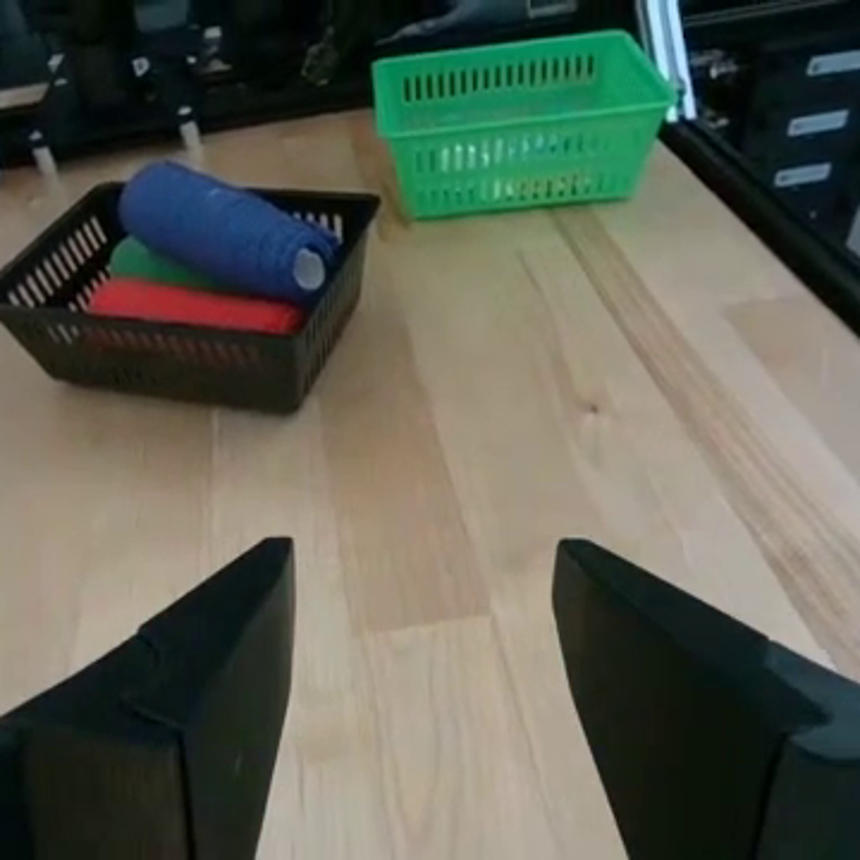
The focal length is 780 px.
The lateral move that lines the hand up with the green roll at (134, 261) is 11.3 centimeters to the left.
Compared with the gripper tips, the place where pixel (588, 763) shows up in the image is lower.
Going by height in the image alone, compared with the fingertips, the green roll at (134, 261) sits higher.
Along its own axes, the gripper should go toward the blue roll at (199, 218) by 7.5 centimeters to the left and 3.1 centimeters up.
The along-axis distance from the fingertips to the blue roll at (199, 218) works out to 25.1 centimeters.
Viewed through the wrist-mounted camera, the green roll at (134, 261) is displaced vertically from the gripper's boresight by 0.8 centimeters up.
